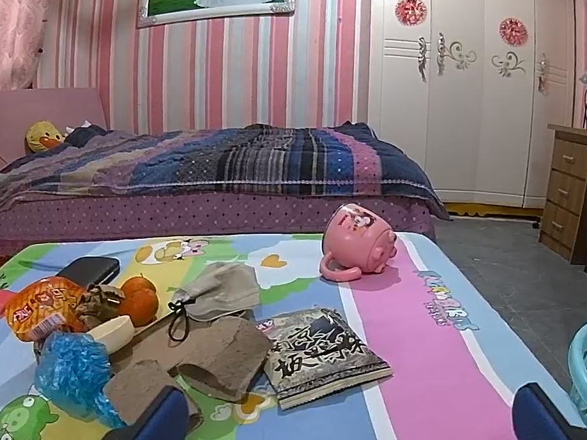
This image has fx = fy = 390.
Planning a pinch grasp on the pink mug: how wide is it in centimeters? 8.9
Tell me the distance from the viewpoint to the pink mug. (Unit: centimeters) 46.3
